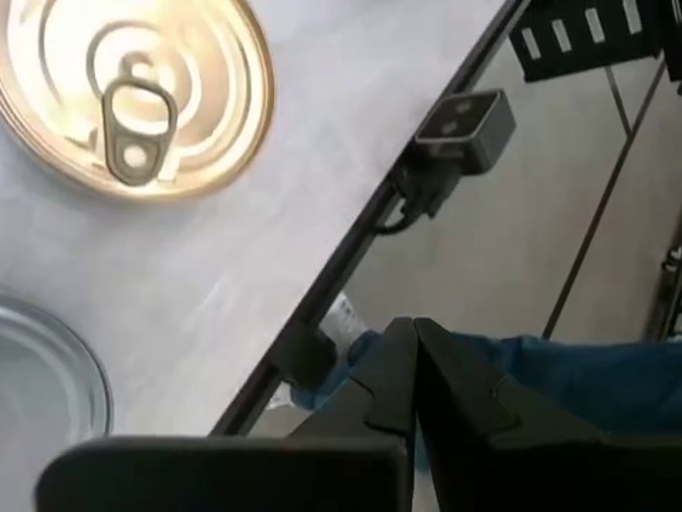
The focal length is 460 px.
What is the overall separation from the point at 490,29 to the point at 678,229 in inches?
142.73

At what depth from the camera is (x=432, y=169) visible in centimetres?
26.5

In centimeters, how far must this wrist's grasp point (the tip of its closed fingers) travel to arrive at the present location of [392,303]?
139.4

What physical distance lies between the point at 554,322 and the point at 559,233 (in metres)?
0.42

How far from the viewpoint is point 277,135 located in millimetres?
226

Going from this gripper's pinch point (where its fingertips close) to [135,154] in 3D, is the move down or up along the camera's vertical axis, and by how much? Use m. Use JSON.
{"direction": "up", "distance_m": 0.052}

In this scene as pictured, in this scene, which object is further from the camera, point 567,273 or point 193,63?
point 567,273

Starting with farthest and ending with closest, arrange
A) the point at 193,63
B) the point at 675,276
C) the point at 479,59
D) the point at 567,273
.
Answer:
the point at 675,276 > the point at 567,273 > the point at 479,59 > the point at 193,63

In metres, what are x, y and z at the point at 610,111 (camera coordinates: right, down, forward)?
(1.447, -0.776, 2.392)

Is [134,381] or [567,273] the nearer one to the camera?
[134,381]

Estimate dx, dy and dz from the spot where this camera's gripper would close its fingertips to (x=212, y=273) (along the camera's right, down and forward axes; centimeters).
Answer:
(-7.3, -1.2, 10.0)

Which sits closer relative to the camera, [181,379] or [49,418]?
[49,418]

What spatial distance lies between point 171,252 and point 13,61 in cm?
8.8

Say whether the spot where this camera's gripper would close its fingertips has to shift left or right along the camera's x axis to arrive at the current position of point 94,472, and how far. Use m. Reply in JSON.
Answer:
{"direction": "left", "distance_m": 0.035}

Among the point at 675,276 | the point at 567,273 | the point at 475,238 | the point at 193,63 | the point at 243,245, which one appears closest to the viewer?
the point at 193,63

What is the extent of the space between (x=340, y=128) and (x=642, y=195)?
3.09 m

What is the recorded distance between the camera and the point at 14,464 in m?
0.17

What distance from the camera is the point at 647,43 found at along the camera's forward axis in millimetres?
554

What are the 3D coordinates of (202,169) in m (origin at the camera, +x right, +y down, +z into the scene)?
(-0.047, -0.029, 0.159)

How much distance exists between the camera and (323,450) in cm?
3.5

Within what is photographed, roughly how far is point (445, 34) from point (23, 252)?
26.3 centimetres

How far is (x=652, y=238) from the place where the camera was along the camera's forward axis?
2.83 m

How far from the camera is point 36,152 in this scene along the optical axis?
0.435 feet

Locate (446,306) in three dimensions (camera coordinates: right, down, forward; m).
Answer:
(0.383, 0.182, 1.643)

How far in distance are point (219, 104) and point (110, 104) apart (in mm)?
35

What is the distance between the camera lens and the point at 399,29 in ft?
0.89

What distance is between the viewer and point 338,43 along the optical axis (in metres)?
0.24
